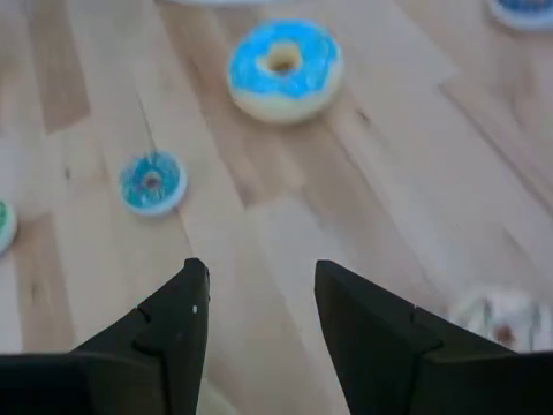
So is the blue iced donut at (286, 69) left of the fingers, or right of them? From what I can see, right.
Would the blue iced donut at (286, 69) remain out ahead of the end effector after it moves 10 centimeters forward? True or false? True.
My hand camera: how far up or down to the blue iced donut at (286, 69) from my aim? A correction of 5.6 centimeters up.
